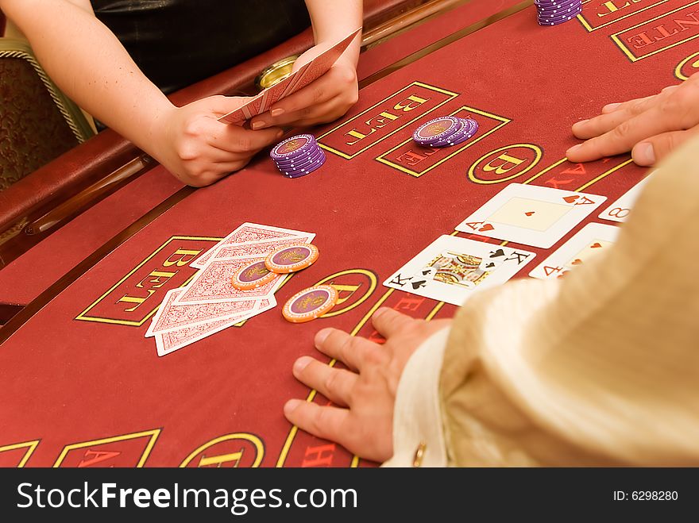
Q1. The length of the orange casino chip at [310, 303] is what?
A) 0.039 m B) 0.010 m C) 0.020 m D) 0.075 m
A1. A

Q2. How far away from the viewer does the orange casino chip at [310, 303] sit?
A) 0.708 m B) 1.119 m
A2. A

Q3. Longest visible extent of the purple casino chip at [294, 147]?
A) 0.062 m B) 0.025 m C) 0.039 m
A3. C

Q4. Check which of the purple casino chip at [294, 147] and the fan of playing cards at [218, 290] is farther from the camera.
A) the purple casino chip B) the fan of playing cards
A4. A

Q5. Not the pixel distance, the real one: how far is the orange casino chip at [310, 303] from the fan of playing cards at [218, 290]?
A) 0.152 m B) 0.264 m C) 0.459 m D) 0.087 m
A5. D

